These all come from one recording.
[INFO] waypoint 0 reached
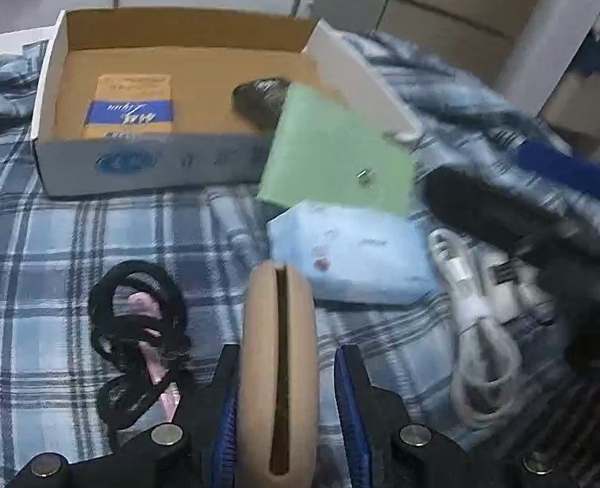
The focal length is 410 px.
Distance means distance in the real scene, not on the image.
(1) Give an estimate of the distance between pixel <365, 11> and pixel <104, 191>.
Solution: 1095 mm
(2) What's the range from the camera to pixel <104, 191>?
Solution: 200 mm
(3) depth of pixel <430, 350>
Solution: 197 mm
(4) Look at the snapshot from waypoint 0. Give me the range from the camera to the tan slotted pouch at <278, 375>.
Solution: 95 mm
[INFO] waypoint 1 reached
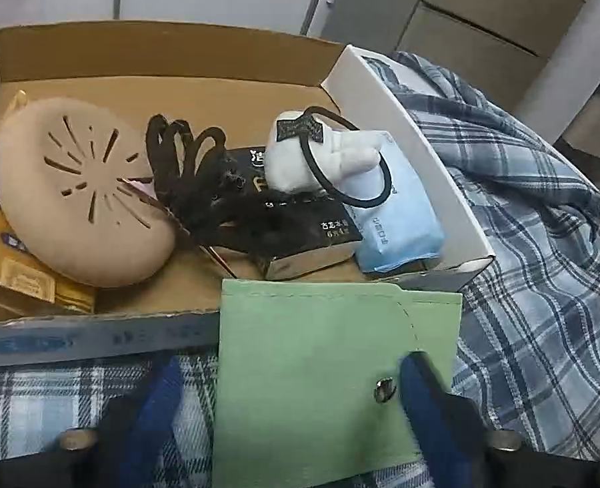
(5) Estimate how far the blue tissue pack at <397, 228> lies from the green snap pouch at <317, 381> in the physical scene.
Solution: 92 mm
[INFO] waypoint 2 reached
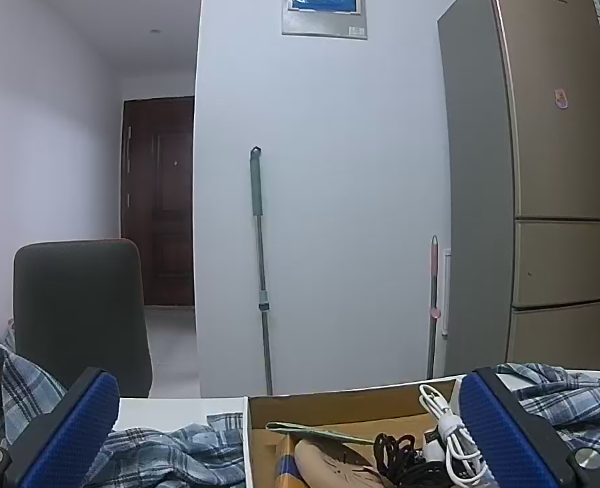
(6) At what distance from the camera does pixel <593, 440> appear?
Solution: 310 mm
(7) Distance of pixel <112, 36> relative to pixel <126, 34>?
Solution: 132 mm
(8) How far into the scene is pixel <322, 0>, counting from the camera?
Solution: 1401 mm
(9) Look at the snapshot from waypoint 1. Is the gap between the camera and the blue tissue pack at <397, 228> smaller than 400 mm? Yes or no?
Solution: yes
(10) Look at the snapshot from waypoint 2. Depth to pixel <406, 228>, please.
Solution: 1483 mm
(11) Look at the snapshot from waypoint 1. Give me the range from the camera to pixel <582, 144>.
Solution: 1502 mm
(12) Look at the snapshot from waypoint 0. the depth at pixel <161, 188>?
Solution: 220 mm
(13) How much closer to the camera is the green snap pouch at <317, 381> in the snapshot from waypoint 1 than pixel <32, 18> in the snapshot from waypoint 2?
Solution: 1806 mm
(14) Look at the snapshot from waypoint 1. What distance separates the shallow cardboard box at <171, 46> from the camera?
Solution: 223 mm
